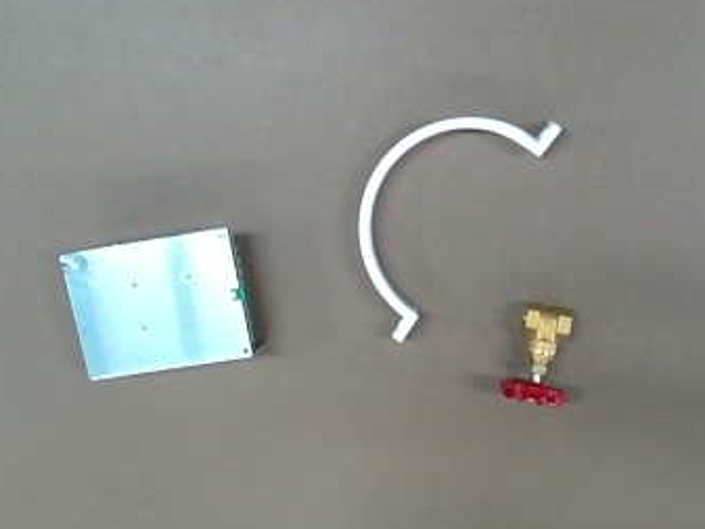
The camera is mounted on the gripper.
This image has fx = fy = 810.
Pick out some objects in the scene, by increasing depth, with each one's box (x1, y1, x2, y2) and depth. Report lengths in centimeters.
white curved plastic part: [358, 117, 563, 343]; 58.3 cm
silver metal box: [61, 228, 259, 381]; 60.0 cm

